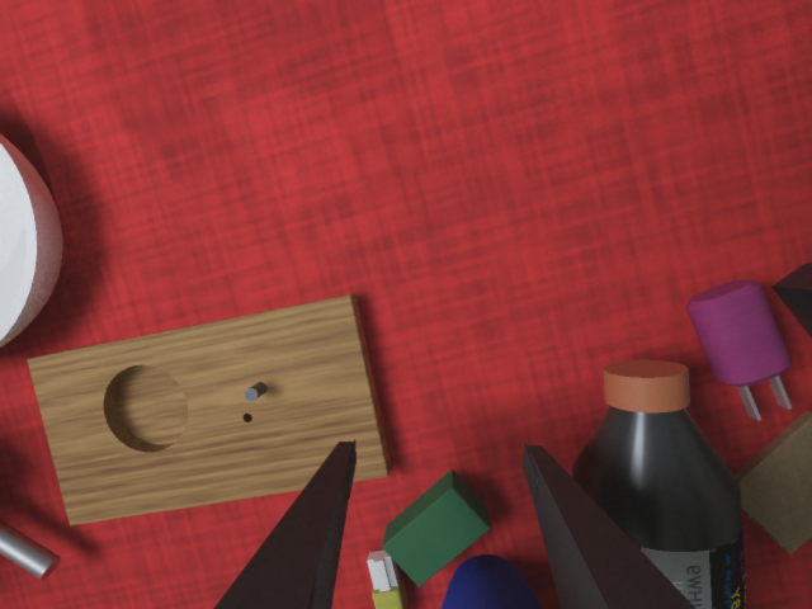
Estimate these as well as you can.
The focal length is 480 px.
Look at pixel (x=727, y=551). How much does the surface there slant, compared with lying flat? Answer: Around 30 degrees.
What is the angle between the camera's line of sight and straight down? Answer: Around 7 degrees.
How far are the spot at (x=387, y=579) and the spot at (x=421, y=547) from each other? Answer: Around 0.028 m.
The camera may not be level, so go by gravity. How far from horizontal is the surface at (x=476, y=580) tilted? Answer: Around 81 degrees.
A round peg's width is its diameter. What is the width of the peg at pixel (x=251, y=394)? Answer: Around 0.006 m.
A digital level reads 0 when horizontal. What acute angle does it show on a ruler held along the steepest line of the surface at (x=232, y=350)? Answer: Around 0 degrees.
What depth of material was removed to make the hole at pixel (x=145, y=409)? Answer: Around 0.010 m.
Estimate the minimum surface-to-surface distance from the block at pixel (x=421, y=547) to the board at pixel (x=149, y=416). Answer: Around 0.019 m.
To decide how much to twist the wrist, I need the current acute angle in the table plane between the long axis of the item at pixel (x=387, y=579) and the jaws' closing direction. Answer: Around 76 degrees.
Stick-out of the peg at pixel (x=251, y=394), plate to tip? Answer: Around 0.011 m.
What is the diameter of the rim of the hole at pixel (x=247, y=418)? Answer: Around 0.004 m.
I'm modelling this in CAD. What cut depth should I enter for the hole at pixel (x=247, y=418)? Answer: Around 0.004 m.
